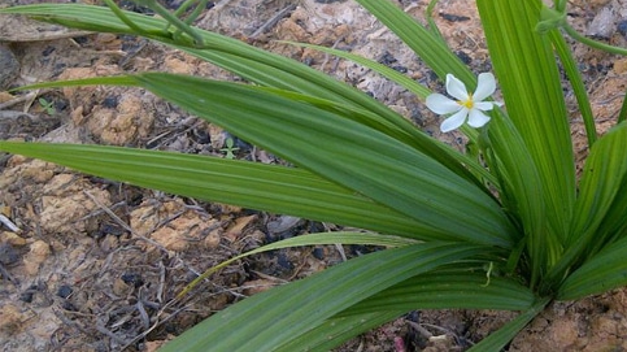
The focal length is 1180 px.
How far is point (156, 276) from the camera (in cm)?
58.3
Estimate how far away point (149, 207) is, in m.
0.613
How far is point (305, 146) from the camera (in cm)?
41.9
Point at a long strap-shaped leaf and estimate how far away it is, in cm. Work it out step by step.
Location: (339, 152)
Edge pixels: (117, 78), (510, 226)
Size in pixels = √((510 - 117)² + (226 - 78)²) = 420 px
Physical size ≈ 15.4 cm
Depth = focal length · physical size / size in pixels = 1180 · 15.4 / 420 = 43.3 cm
